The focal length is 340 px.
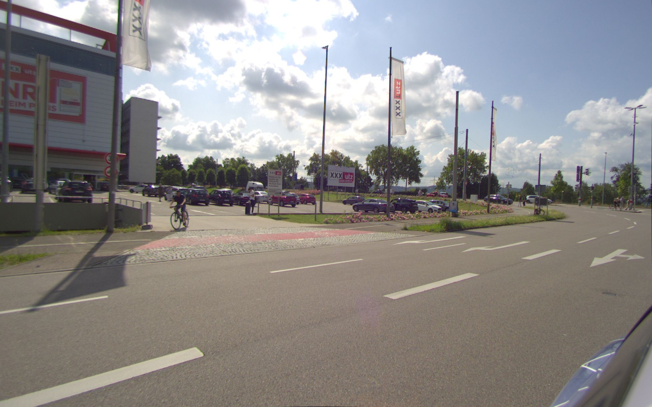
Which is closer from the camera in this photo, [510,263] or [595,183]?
[510,263]

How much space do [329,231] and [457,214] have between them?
15.6 m

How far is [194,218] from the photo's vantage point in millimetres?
18675

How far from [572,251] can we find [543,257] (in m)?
2.14

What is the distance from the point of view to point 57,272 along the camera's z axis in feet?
22.9

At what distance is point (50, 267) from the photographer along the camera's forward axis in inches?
286

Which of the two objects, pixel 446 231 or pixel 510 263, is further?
pixel 446 231

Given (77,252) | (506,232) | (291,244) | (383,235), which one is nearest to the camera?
(77,252)

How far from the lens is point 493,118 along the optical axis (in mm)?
32768

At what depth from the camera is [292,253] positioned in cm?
1000

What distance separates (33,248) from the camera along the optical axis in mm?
8912

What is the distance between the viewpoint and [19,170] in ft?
179

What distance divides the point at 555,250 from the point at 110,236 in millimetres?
14457

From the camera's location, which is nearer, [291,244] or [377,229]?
[291,244]

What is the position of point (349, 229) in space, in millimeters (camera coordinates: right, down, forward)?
(1387, 1436, 16845)

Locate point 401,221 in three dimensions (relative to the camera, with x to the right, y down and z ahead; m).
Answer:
(5.01, 1.33, 21.23)

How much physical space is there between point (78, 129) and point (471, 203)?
221 ft

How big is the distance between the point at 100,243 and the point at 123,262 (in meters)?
2.67

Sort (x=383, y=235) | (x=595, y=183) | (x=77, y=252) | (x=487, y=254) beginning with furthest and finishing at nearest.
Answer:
(x=595, y=183), (x=383, y=235), (x=487, y=254), (x=77, y=252)

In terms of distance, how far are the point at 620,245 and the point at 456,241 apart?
5414 millimetres

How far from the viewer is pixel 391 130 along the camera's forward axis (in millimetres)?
22637

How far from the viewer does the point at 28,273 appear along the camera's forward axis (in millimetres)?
6742

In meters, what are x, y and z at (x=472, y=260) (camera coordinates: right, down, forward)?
(3.93, 1.53, 8.79)
